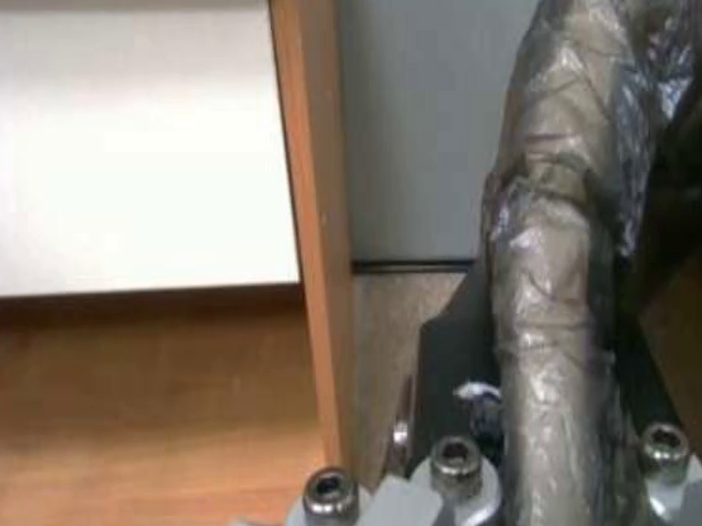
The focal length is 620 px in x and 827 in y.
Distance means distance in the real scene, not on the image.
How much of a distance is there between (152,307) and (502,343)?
2.011 ft

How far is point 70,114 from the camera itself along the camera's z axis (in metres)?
0.31

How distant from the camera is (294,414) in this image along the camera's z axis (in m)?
0.57

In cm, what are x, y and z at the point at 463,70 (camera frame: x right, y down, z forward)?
(11.4, -14.5, 62.6)

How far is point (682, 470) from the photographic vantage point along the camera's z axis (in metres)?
0.09

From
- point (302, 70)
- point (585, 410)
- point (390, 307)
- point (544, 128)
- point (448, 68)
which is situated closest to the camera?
point (585, 410)

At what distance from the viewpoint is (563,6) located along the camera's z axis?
0.12 m

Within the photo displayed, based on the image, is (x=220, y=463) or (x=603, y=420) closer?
(x=603, y=420)

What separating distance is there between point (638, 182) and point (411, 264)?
639mm

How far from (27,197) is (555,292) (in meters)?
0.30

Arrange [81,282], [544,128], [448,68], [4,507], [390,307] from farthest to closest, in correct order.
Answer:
[390,307]
[448,68]
[4,507]
[81,282]
[544,128]

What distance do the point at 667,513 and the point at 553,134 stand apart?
0.176 feet

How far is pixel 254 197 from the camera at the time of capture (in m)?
0.34

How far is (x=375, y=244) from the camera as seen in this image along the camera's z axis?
74.4 cm

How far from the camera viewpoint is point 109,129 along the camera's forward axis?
314 millimetres

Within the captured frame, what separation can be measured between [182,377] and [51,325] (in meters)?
0.15

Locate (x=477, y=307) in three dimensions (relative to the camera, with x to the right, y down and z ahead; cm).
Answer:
(2.7, 0.7, 12.9)

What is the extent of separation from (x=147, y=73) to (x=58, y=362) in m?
0.40

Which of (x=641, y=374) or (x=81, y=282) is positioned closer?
(x=641, y=374)

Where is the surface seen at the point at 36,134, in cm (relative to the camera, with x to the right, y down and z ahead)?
(-14.5, -4.4, 31.6)

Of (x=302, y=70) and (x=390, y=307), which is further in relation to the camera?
(x=390, y=307)

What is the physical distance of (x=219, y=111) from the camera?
31.0cm

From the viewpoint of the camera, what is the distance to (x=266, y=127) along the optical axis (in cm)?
31.5
